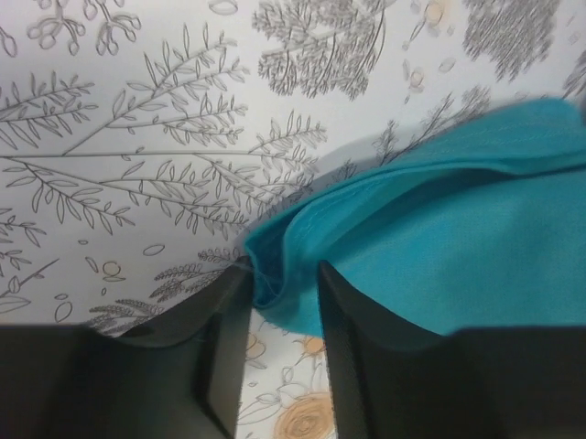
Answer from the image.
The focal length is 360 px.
In three-dimensional space, how far apart are the spot at pixel 341,357 and the spot at pixel 230,15? Roughly is fine. Answer in a sentence. The distance is about 11 cm.
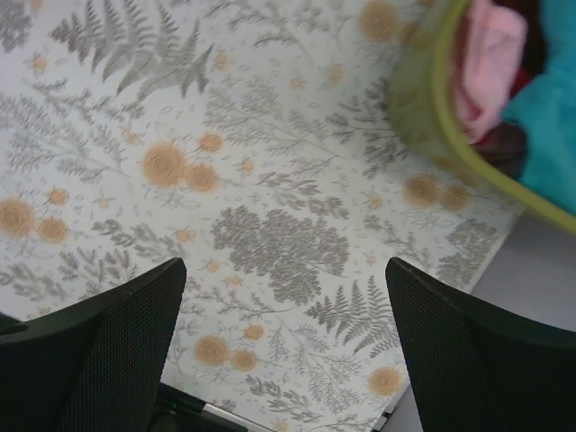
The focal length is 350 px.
In three-dimensional space, how far apart are the spot at pixel 113,109 and the spot at pixel 290,22? Roughly is fine. Answer in a sentence. The distance is about 20 cm.
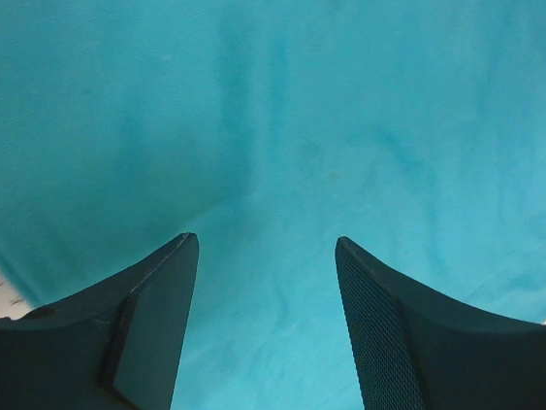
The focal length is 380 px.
In three-dimensional space, how far apart are the spot at pixel 404,62 and the spot at pixel 423,346? Roughly is fine. Answer in a sentence. The distance is about 17 cm.
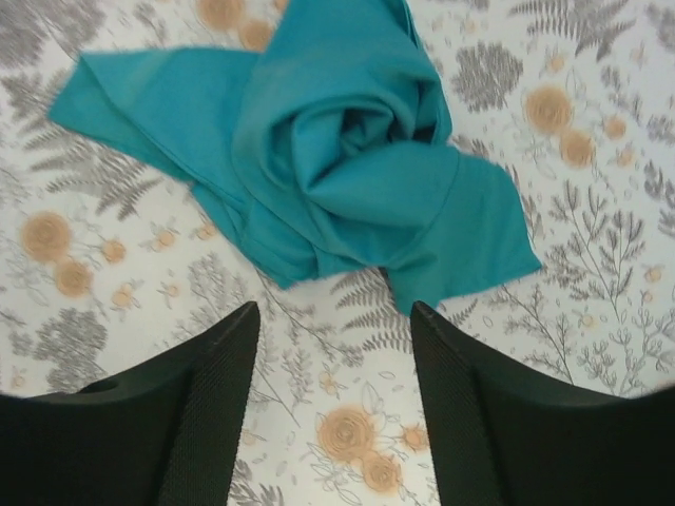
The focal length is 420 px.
In three-dimensional space, how far apart are the spot at pixel 259,138 and the spot at pixel 200,38? Roughly is fine. Answer in a sentence. The distance is about 16 cm.
